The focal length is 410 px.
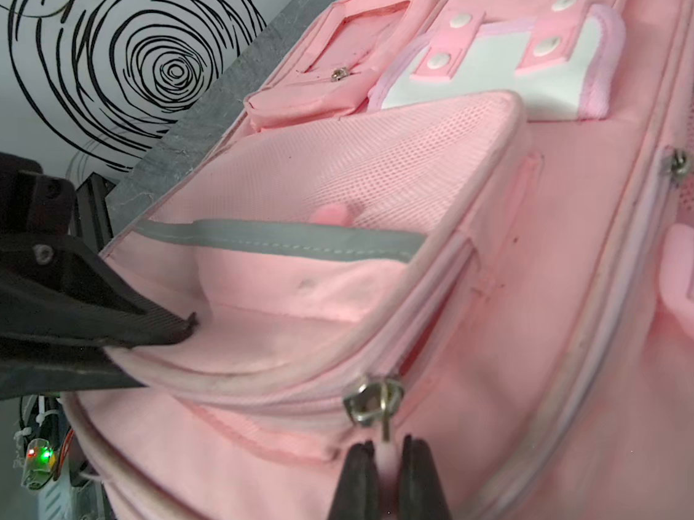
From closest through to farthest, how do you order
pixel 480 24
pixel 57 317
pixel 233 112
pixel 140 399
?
pixel 57 317, pixel 140 399, pixel 480 24, pixel 233 112

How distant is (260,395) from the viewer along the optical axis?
0.368 ft

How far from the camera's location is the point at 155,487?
0.136m

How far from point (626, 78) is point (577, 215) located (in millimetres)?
75

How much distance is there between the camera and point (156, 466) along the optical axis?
14.1cm

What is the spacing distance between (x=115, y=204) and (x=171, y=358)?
0.510 m

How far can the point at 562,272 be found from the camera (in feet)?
0.383

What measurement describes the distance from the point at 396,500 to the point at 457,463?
22 millimetres

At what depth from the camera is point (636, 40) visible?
0.534ft

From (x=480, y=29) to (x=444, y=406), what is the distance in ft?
0.615

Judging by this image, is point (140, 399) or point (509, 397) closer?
point (509, 397)

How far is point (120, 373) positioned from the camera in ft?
0.460

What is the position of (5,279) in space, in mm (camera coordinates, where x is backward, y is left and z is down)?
(-127, 95, 4)

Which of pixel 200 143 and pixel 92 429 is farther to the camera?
pixel 200 143

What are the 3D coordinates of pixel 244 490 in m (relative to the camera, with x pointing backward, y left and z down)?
(-0.120, 0.027, 0.058)

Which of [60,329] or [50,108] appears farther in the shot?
[50,108]

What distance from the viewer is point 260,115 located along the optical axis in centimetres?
27.3

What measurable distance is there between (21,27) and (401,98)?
0.539 metres

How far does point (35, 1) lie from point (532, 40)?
0.578 metres

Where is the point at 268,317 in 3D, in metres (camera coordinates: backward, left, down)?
(-0.139, 0.025, 0.017)

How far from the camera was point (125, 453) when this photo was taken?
149 mm

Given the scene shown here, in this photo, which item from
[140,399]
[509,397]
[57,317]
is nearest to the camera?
[509,397]

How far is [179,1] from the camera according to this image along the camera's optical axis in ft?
1.824
